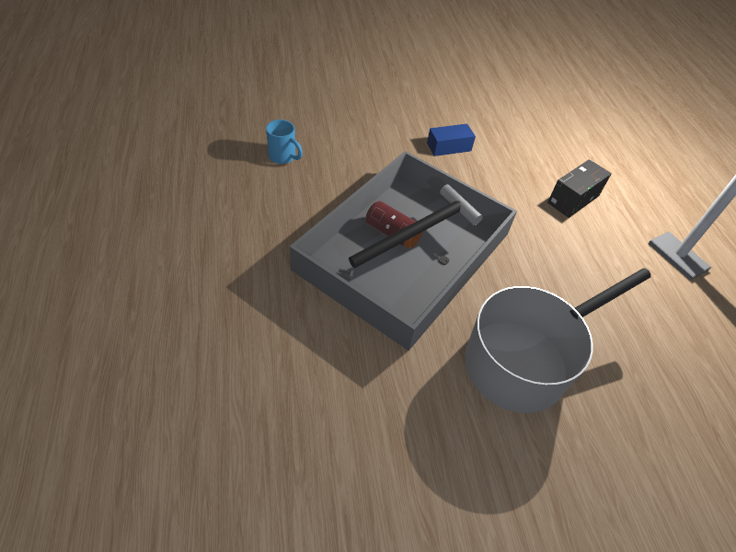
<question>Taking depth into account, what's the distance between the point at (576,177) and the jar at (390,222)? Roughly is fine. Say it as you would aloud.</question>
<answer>forty-seven centimetres</answer>
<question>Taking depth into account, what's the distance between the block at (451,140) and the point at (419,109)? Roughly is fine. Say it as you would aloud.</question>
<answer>twenty centimetres</answer>
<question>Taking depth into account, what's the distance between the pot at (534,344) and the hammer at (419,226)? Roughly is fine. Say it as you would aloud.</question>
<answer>thirty-three centimetres</answer>
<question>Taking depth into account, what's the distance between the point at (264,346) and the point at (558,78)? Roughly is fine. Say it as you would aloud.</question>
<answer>one hundred twenty-seven centimetres</answer>
